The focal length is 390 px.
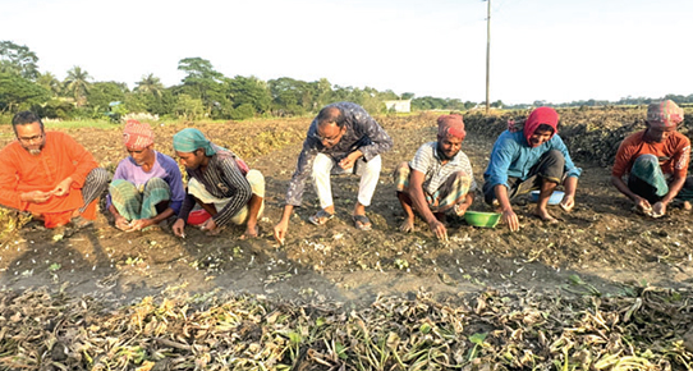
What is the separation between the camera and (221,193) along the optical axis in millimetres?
3579

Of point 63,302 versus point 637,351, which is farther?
point 63,302

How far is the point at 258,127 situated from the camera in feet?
65.0

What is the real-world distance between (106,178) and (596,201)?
522 cm

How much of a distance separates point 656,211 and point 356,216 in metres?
2.74

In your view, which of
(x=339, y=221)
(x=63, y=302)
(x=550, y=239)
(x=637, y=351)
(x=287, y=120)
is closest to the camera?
(x=637, y=351)

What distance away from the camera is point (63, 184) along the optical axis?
3835 mm

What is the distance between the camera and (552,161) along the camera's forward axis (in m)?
3.59

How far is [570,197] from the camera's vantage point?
339 centimetres

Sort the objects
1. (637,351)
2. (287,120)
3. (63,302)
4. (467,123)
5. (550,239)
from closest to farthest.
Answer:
(637,351) → (63,302) → (550,239) → (467,123) → (287,120)

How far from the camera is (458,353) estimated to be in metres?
1.78

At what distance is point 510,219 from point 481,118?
16.3 metres

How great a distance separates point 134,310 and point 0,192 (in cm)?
262

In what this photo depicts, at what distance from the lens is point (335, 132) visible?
3.26m

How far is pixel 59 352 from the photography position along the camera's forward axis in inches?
76.6

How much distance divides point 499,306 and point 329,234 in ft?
5.82

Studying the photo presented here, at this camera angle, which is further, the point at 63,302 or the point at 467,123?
the point at 467,123

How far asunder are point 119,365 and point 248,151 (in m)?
8.44

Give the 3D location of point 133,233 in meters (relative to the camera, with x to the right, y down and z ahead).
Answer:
(-2.01, 0.45, 3.80)

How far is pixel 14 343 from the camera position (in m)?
2.04

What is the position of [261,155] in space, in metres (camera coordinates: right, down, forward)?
(-2.17, -0.77, 10.19)

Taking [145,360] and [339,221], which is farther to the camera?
[339,221]

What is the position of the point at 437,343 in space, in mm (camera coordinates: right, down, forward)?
(440, 758, 1887)
